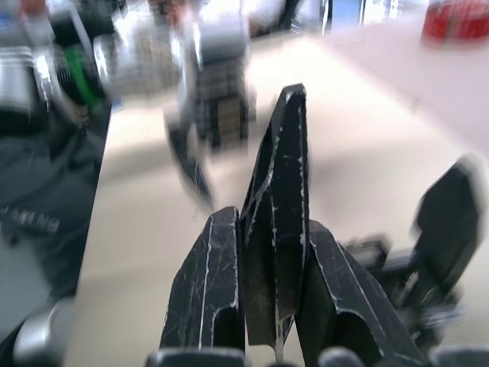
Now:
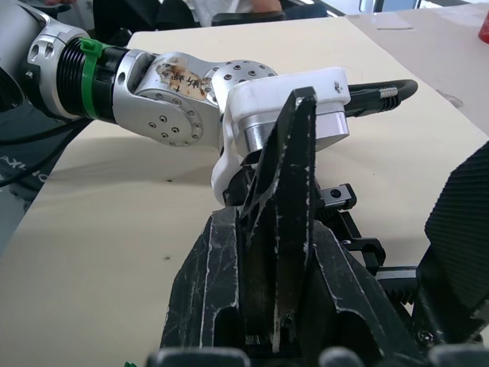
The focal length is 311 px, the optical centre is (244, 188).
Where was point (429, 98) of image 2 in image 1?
[391, 107]
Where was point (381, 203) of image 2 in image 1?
[370, 206]
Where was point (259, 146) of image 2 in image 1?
hidden
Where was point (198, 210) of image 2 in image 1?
hidden
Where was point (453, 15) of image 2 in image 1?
[396, 22]
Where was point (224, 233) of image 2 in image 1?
on the gripper
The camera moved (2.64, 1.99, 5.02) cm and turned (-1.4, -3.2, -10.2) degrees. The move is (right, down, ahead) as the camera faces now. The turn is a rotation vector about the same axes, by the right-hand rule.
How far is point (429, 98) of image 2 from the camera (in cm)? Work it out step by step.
In image 1: (391, 107)
Lens distortion: small
Corrected for the turn = (391, 107) rotated by (1.4, 3.2, 10.2) degrees = (427, 126)
Shift in y = 126 - 98 = 28 px
Pixels from centre = 126 - 188 = -62 px
Depth = (focal length × move down - pixels from centre × move ahead) / shift = (311 × 1.99 - (-62) × 5.02) / 28 = (618.89 - (-311.24)) / 28 = 930.13 / 28 = 33.2 cm
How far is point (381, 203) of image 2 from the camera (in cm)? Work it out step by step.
In image 1: (370, 206)
Lens distortion: small
Corrected for the turn = (370, 206) rotated by (1.4, 3.2, 10.2) degrees = (386, 223)
Shift in y = 223 - 203 = 20 px
Pixels from centre = 223 - 188 = 35 px
Depth = (focal length × move down - pixels from centre × move ahead) / shift = (311 × 1.99 - 35 × 5.02) / 20 = (618.89 - 175.7) / 20 = 443.19 / 20 = 22.2 cm
